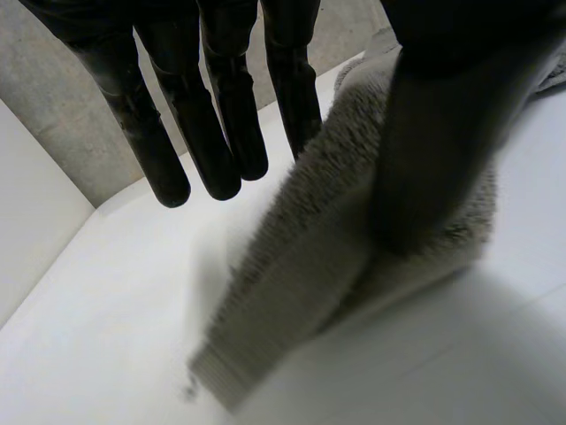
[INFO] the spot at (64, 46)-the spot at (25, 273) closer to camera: the spot at (25, 273)
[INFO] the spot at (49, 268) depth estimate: 40 cm
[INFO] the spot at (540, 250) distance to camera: 11 cm
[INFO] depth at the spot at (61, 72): 51 cm
